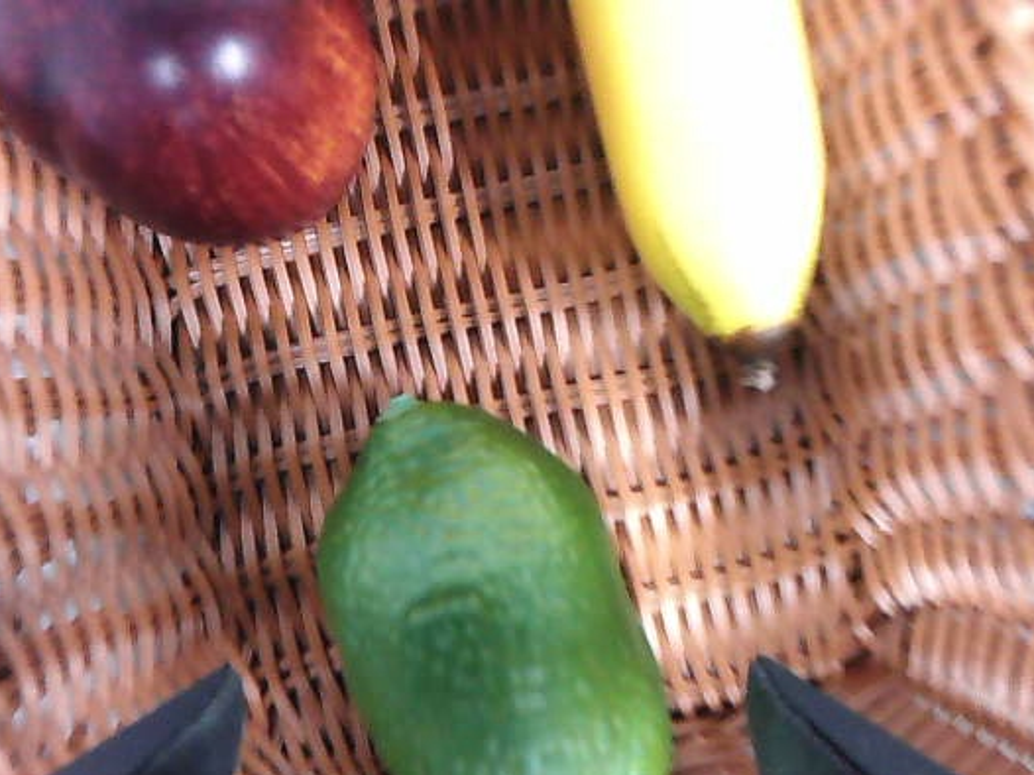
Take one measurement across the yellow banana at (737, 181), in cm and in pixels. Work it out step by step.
Physical size ≈ 3.6 cm
Endpoints: (621, 204), (825, 165)
Size in pixels = √((825 − 621)² + (204 − 165)²) = 208 px
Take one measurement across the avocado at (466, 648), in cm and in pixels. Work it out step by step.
Physical size ≈ 5.1 cm
Endpoints: (351, 691), (628, 590)
Size in pixels = √((628 − 351)² + (691 − 590)²) = 295 px
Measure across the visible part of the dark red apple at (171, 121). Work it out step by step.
Physical size ≈ 6.1 cm
Endpoints: (8, 121), (372, 121)
Size in pixels = 372 − 8 = 364 px
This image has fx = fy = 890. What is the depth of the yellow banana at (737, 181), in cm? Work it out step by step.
Depth = focal length × physical size ÷ size in pixels = 890 × 3.6 ÷ 208 = 15.4 cm
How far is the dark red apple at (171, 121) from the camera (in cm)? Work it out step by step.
Depth = focal length × physical size ÷ size in pixels = 890 × 6.1 ÷ 364 = 14.9 cm
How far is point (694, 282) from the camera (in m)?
0.161
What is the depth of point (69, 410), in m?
0.166
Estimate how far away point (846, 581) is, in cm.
19.1
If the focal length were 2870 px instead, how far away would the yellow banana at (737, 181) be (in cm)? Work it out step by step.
Depth = focal length × physical size ÷ size in pixels = 2870 × 3.6 ÷ 208 = 49.7 cm
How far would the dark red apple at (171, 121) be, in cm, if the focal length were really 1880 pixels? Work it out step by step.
Depth = focal length × physical size ÷ size in pixels = 1880 × 6.1 ÷ 364 = 31.5 cm
